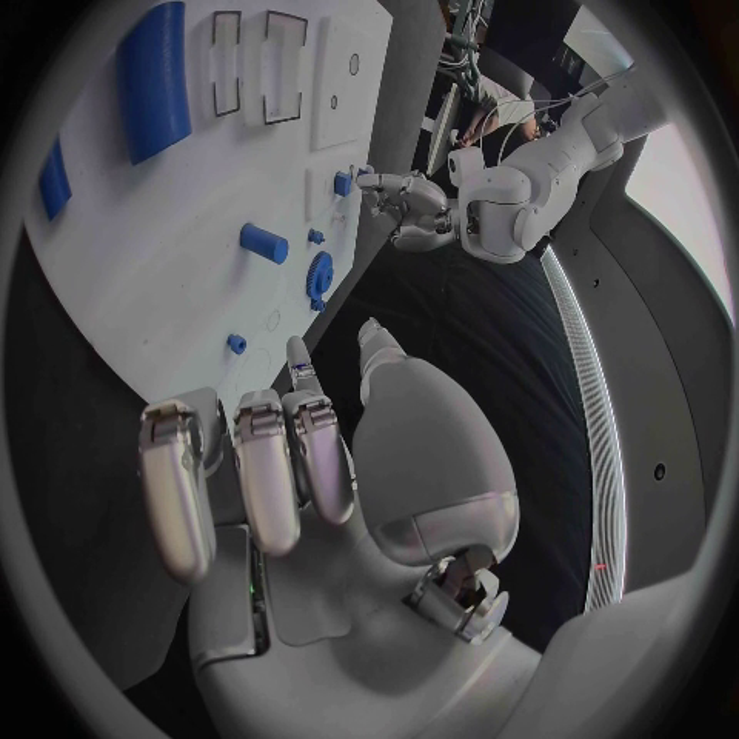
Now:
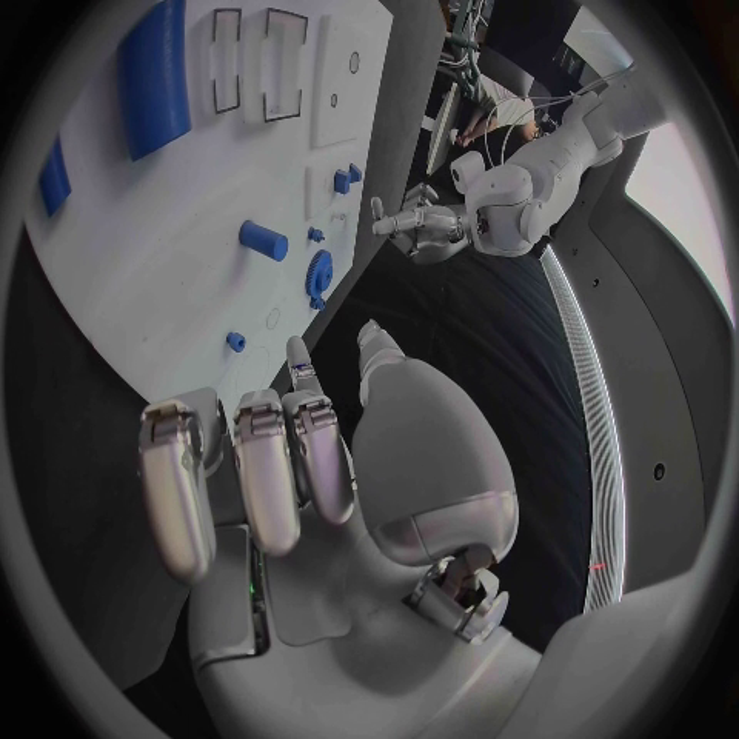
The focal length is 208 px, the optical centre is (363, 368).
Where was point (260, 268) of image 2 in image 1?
[261, 271]
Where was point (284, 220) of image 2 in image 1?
[284, 223]
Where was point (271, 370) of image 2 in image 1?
[272, 371]
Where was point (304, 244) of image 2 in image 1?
[304, 246]
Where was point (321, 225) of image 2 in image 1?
[321, 227]
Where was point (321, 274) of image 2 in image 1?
[321, 276]
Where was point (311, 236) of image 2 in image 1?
[312, 238]
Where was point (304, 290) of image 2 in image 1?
[304, 291]
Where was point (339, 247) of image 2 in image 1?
[339, 248]
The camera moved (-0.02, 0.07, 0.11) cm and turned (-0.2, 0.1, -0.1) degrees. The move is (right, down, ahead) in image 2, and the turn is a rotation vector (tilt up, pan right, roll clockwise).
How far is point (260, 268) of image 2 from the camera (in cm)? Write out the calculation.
Same point in image 1: (261, 271)
Lens distortion: too large to triangulate
Estimated depth: about 17.1 cm
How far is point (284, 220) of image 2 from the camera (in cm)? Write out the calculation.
Same point in image 1: (284, 223)
Lens distortion: too large to triangulate
Estimated depth: about 17.7 cm
